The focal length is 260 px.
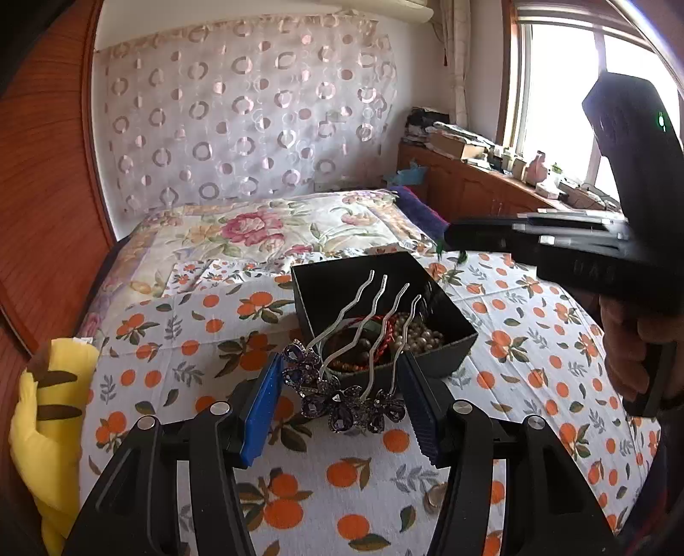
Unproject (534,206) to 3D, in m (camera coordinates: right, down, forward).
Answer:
(1.009, -0.443, 1.049)

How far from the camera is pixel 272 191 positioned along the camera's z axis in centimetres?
192.6

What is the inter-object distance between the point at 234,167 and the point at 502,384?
80.19 inches

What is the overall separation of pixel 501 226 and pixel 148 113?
2.153 meters

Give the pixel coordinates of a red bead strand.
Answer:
[390,333]

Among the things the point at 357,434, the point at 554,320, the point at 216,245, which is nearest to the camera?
the point at 357,434

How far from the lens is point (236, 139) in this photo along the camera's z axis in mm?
1566

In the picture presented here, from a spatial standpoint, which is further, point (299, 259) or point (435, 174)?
point (435, 174)

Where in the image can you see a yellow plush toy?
(47, 411)

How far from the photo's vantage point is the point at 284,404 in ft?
0.648

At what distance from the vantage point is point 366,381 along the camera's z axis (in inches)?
6.60

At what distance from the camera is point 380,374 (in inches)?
6.71

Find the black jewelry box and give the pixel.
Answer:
(449, 338)

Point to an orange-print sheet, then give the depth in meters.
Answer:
(205, 342), 0.240 meters

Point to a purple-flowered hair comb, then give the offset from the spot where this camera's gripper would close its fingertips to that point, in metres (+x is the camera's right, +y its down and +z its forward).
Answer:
[342, 398], offset (0.001, 0.012, -0.022)

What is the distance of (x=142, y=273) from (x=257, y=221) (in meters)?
0.541

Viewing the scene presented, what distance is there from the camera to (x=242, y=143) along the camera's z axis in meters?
1.604

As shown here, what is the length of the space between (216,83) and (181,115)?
0.333m

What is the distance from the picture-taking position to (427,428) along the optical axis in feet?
0.243

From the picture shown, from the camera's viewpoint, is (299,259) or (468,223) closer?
(468,223)

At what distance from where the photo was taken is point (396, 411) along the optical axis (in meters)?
0.117

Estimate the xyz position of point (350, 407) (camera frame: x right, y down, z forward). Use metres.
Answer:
(0.004, 0.052, 0.109)
